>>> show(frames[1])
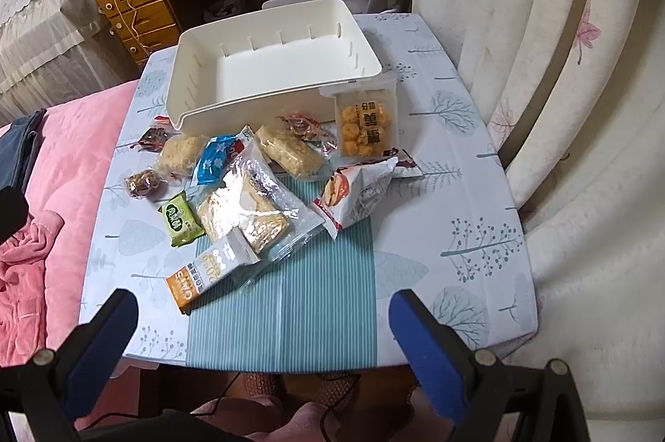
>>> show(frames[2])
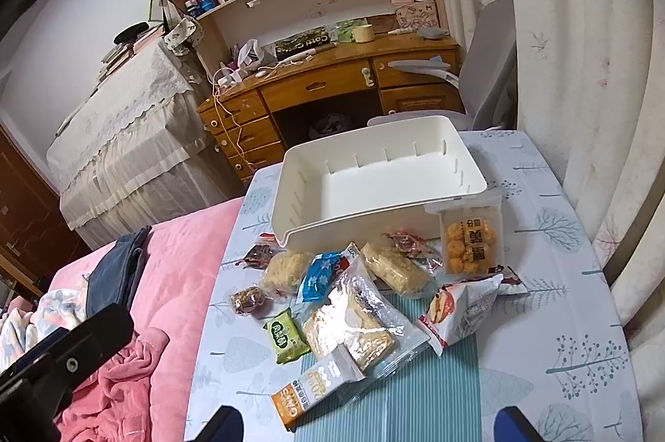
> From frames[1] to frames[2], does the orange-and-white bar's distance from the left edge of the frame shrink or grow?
grow
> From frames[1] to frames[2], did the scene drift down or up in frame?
down
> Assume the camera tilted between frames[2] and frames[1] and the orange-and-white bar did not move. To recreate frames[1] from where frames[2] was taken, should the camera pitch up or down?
down
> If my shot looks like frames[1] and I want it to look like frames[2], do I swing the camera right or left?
left
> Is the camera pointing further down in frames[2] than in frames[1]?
no
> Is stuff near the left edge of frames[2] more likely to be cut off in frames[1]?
yes
